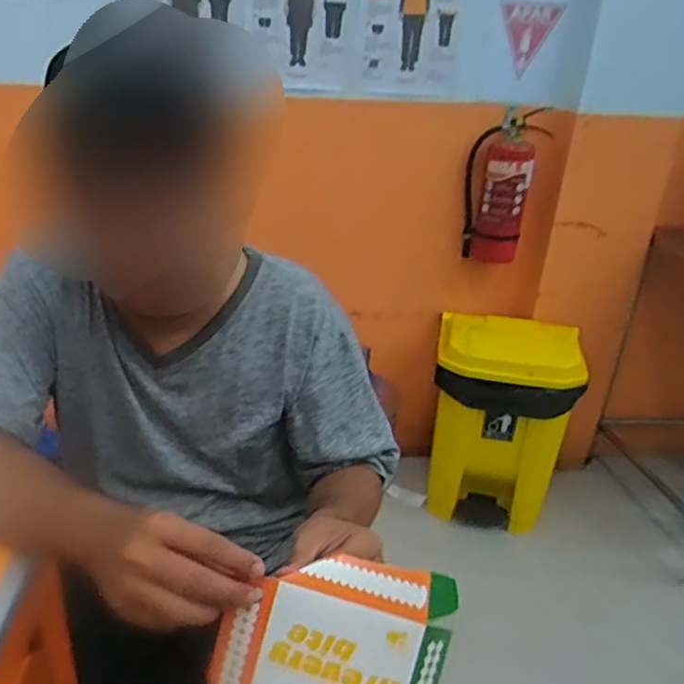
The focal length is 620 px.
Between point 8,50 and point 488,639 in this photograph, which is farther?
point 488,639

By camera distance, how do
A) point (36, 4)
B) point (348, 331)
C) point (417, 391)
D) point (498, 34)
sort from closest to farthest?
1. point (348, 331)
2. point (36, 4)
3. point (498, 34)
4. point (417, 391)

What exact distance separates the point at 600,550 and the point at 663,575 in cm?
16.6

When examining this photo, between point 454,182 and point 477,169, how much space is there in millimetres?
90

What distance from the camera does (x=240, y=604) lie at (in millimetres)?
431

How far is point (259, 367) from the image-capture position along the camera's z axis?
69.8 cm

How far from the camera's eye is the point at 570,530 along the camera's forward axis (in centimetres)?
182.4

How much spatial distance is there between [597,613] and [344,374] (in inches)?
59.75

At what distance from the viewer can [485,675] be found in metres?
1.91

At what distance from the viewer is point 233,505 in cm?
73.3

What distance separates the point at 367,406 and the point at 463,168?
1.23 m

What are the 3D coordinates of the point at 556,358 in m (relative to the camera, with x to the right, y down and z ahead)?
(0.544, 0.045, 1.646)

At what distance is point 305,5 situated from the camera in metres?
1.62

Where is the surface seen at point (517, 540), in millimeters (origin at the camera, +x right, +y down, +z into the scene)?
(507, 578, 1826)

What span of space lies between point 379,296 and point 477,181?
20.22 inches

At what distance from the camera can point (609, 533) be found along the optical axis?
1820 mm

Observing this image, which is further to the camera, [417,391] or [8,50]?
[417,391]

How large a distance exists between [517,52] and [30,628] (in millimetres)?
1790

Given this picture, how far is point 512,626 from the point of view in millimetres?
1898

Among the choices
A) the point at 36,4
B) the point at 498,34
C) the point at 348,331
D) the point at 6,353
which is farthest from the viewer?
the point at 498,34

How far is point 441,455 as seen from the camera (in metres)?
1.81

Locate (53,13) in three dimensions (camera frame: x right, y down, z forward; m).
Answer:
(-0.730, -0.826, 1.578)

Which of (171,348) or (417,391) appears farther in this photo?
(417,391)
